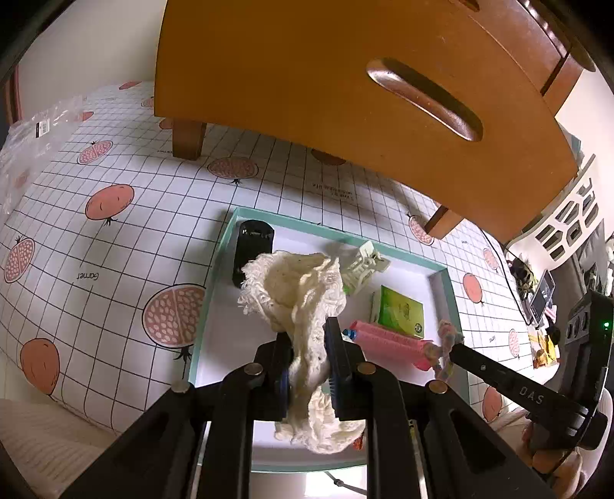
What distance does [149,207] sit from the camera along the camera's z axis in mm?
224

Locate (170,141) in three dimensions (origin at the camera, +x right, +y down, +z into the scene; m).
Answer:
(-0.214, -0.192, 0.291)

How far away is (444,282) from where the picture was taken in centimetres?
29.2

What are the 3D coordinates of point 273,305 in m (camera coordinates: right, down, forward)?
(-0.014, 0.018, 0.101)

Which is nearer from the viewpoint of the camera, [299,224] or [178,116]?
[178,116]

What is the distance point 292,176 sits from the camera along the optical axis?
0.330 metres

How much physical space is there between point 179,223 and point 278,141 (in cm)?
23.8

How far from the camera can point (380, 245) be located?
0.268 meters

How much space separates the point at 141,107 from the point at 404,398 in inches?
23.42

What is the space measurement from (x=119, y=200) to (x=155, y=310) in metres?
0.156

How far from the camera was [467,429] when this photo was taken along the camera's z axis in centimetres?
4.5

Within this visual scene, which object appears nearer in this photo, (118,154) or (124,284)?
(124,284)

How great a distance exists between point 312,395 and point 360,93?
164 mm

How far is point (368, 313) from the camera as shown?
0.247 meters

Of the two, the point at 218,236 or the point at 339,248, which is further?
the point at 339,248

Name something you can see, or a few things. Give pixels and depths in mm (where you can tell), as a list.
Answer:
- cabinet leg [188, 138]: 254 mm
- teal-rimmed tray [215, 292]
- cream lace cloth [296, 292]

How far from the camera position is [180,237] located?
0.727ft

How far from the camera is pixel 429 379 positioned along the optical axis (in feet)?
0.743
